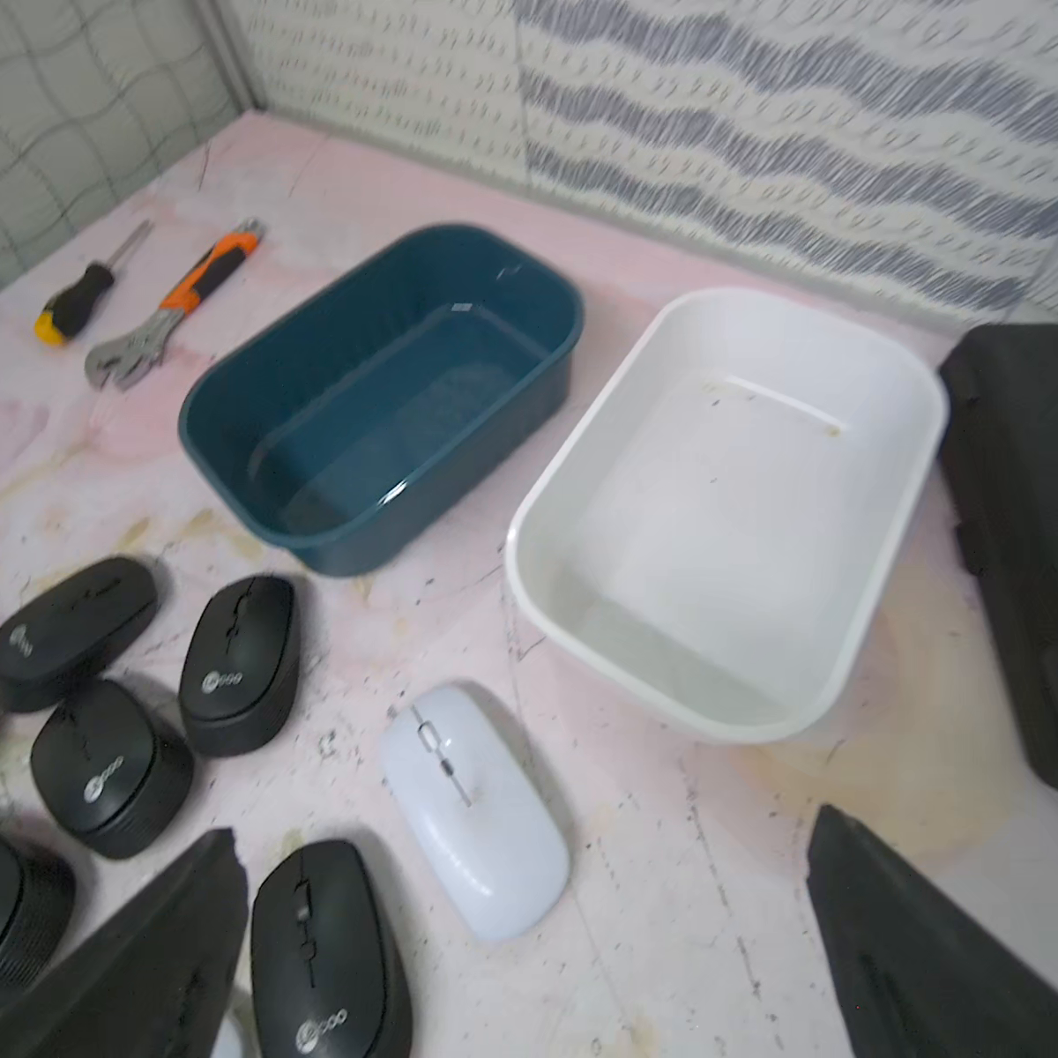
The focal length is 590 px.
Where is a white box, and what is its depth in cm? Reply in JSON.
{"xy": [729, 512], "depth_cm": 35.8}
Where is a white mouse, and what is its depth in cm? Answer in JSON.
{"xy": [478, 808], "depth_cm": 27.5}
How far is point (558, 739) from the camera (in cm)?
31.0
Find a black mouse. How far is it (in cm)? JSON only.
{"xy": [324, 954], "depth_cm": 25.2}
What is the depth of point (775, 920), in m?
0.264
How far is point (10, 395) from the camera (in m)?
0.481
